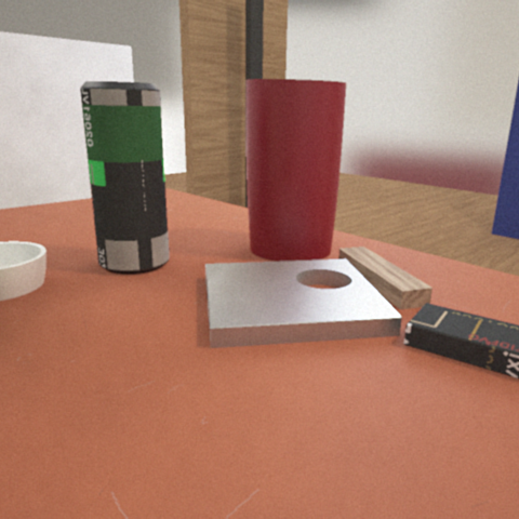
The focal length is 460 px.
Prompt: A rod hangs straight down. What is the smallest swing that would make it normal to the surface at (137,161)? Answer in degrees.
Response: 90 degrees

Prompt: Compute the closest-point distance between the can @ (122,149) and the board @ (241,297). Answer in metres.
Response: 0.040m

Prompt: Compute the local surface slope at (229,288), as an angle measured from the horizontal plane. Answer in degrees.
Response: 0 degrees

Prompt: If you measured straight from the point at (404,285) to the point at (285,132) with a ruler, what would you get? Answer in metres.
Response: 0.142m

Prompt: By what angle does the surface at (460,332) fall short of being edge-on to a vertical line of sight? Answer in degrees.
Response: 88 degrees

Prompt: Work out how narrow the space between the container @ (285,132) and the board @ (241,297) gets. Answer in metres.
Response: 0.029m

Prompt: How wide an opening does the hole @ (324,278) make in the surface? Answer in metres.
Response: 0.038m

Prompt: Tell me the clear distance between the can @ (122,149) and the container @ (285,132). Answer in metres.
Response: 0.067m

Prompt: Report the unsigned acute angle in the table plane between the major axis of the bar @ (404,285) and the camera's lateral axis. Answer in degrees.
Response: 74 degrees

